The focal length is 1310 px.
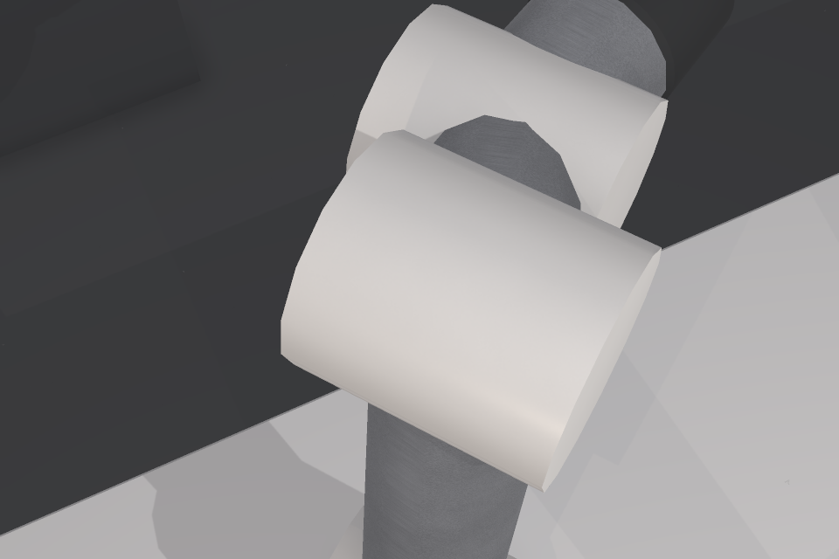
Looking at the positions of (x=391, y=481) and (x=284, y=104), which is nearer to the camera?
(x=391, y=481)

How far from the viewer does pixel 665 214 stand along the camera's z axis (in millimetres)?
1749

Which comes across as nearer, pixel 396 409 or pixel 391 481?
pixel 396 409

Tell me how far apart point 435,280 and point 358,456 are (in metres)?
0.506

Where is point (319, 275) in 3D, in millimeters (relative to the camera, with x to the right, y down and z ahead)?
(-32, -1, 421)

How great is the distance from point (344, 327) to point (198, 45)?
1.528 metres

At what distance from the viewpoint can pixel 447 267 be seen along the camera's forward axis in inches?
16.23

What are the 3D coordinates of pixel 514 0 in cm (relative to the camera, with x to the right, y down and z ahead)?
(13.8, -40.6, 190.8)

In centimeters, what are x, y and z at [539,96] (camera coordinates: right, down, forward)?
(4.5, -6.9, 49.4)

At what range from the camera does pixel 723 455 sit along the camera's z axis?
0.898 metres

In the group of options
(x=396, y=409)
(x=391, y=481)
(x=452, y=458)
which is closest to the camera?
(x=396, y=409)

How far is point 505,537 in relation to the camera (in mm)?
572

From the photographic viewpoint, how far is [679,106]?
5.984 ft

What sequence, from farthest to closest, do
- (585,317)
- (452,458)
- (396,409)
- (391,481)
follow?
1. (391,481)
2. (452,458)
3. (396,409)
4. (585,317)

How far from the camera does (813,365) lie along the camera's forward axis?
0.925 meters

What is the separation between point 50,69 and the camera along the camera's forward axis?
5.560 feet

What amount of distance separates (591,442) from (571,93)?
1.481 feet

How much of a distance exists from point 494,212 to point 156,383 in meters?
1.291

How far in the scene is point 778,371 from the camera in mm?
924

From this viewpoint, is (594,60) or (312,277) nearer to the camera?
(312,277)

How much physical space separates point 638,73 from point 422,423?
18.7cm

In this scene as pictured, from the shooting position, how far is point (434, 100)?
497 mm

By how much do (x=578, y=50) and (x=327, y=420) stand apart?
1.489 ft
